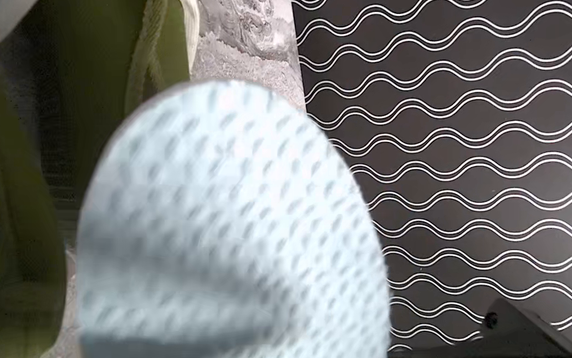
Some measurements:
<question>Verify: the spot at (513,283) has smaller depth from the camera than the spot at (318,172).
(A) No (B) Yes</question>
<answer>(A)</answer>
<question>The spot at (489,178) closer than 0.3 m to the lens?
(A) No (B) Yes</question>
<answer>(A)</answer>
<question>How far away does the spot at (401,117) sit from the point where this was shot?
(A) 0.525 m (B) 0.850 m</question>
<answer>(A)</answer>
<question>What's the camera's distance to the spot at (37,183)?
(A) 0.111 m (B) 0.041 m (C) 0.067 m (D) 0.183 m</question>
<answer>(A)</answer>
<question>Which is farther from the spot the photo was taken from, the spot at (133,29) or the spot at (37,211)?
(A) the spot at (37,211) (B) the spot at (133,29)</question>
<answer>(B)</answer>
